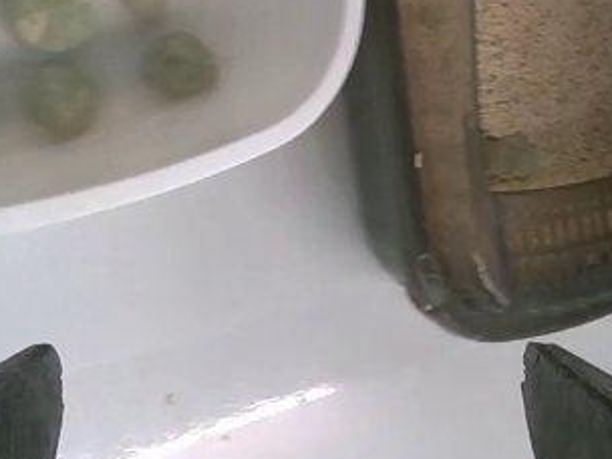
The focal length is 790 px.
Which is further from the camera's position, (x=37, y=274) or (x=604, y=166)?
(x=604, y=166)

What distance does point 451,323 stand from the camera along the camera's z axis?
36.1 cm

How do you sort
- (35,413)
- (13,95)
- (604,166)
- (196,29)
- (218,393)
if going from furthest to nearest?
(604,166) → (218,393) → (196,29) → (13,95) → (35,413)

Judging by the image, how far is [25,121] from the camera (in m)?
0.30

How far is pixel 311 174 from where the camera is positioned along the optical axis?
38.7cm

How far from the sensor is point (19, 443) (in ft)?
0.41

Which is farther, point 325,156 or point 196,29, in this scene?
point 325,156

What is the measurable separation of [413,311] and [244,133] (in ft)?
0.61

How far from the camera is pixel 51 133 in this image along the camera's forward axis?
30.6 centimetres

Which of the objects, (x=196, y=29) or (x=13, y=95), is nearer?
(x=13, y=95)

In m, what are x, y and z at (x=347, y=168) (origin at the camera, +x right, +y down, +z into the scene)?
(0.021, -0.031, 0.399)

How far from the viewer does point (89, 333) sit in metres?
0.33

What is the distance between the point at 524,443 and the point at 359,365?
0.483ft

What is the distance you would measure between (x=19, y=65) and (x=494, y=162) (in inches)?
9.49

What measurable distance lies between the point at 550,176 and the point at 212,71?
0.703ft

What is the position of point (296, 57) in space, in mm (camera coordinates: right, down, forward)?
(-4, -67, 310)

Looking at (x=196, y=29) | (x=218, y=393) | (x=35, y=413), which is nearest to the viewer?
(x=35, y=413)

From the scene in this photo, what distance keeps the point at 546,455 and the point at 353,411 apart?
28.4 centimetres

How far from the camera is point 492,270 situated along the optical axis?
0.35m

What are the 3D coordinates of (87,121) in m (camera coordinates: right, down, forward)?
(-0.087, -0.042, 0.312)

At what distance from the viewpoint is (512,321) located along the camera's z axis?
367 mm

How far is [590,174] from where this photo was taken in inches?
18.32
